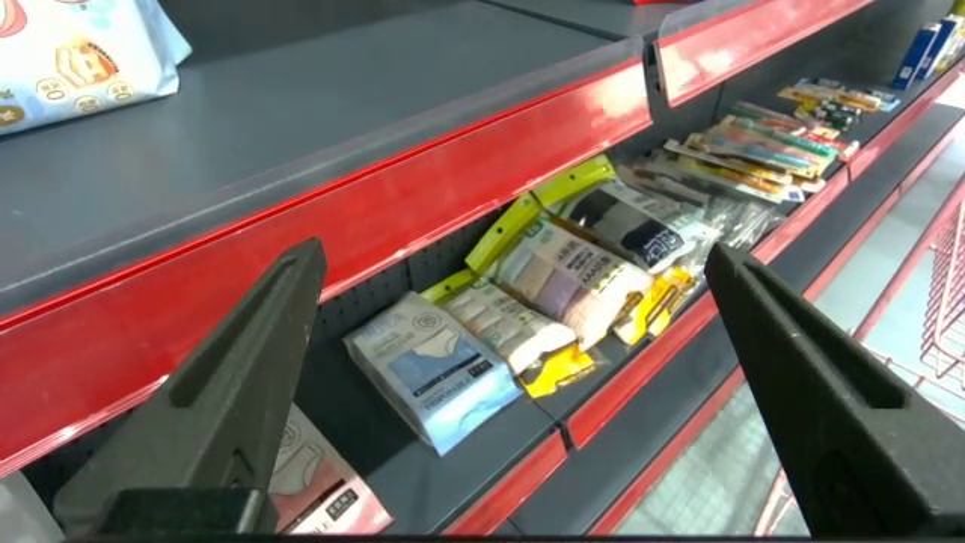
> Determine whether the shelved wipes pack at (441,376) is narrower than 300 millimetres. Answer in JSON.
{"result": true}
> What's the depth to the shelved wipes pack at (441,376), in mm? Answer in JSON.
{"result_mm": 572}
